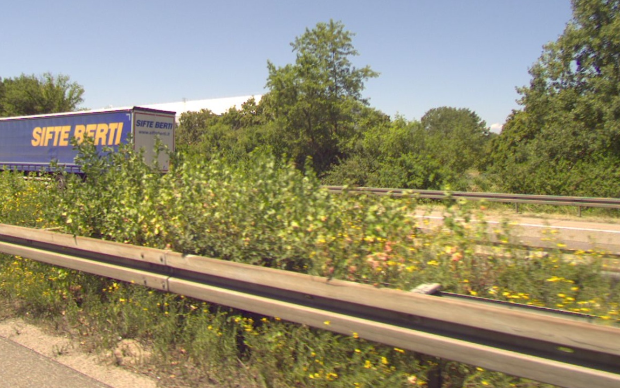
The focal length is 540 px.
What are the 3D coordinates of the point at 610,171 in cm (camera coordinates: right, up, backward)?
(1097, 91, -2216)

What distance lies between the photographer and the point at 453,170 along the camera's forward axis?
2681cm

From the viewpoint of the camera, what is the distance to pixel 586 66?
23.8 meters

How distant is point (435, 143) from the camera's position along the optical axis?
27551mm

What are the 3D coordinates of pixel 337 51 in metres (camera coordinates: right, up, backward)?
(1.51, 7.93, -30.95)

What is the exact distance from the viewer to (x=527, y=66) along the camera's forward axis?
25336mm

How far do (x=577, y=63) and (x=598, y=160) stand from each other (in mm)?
4214

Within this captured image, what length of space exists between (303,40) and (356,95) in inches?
171

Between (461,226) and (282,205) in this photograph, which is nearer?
(461,226)

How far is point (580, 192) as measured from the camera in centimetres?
2275

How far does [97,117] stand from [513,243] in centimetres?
2265

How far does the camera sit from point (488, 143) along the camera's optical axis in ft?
90.0

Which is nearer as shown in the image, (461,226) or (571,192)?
(461,226)

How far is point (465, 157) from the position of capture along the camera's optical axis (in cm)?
2676

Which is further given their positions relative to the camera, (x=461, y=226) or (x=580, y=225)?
(x=580, y=225)

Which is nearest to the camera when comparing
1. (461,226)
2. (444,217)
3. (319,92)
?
(461,226)

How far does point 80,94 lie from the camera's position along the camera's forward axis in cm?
6992

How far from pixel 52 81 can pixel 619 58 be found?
6417cm

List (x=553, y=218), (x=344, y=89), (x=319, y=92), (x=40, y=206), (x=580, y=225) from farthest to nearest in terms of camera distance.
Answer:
(x=344, y=89)
(x=319, y=92)
(x=553, y=218)
(x=580, y=225)
(x=40, y=206)

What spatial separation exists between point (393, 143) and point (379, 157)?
37.3 inches

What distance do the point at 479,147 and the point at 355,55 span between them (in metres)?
8.62

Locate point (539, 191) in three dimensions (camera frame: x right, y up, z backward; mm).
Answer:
(9028, 192, -23548)

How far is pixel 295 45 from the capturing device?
103 feet
